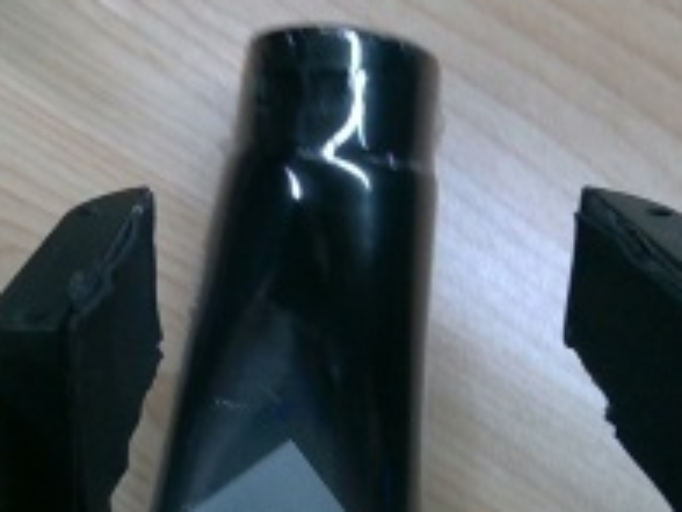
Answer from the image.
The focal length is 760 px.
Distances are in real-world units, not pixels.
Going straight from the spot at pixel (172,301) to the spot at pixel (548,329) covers 7.8 cm.
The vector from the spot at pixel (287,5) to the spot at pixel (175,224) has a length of 5.6 cm.
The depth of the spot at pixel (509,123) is 16.7 cm.
